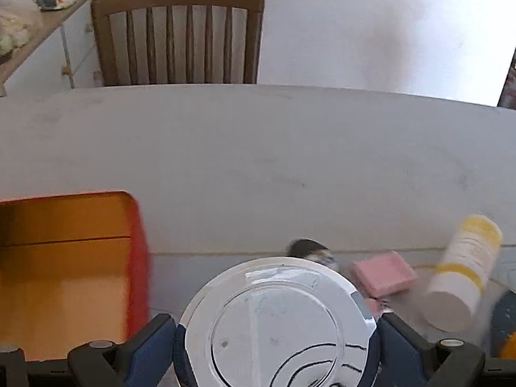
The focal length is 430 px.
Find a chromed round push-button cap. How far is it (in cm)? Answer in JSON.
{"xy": [278, 347], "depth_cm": 13.8}
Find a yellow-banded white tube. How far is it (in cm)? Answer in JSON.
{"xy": [464, 273], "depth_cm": 30.4}
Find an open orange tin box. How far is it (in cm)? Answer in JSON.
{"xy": [23, 290], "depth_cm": 32.5}
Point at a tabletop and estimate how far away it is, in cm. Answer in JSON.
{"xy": [281, 147], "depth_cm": 47.8}
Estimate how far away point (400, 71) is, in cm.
124.3
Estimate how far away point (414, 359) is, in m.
0.107
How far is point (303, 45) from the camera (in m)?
1.174
